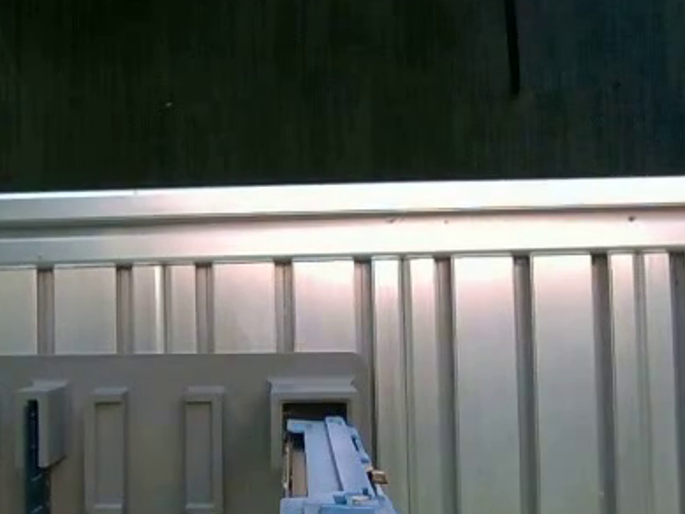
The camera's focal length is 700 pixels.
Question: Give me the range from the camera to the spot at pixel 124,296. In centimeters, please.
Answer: Roughly 34.0 cm.

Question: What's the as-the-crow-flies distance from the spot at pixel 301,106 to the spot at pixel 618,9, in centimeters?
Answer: Roughly 57.4 cm.

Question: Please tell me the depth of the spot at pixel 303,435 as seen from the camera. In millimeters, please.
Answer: Roughly 247 mm.

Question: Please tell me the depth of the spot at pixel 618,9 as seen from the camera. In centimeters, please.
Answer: Roughly 124.7 cm.

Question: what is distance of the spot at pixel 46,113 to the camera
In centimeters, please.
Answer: Roughly 115.0 cm.

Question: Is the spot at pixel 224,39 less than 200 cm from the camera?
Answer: Yes.

